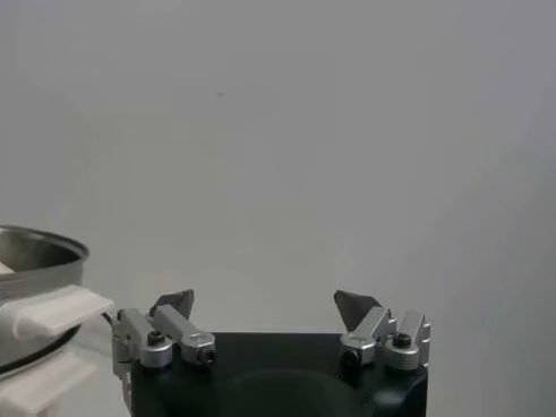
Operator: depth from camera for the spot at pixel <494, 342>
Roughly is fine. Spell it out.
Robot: fifty-two centimetres
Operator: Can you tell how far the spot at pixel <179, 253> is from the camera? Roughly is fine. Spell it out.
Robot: sixty centimetres
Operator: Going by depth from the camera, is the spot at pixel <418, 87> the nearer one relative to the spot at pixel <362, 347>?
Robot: no
